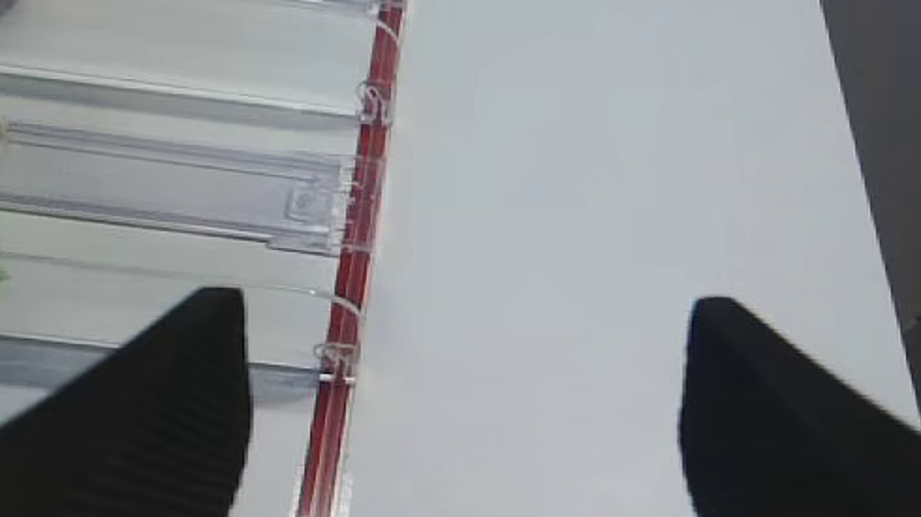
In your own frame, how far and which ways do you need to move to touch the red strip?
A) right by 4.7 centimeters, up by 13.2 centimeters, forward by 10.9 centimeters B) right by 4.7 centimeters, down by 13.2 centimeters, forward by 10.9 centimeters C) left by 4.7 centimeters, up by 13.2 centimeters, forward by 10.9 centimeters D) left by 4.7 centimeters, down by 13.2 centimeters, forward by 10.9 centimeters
D

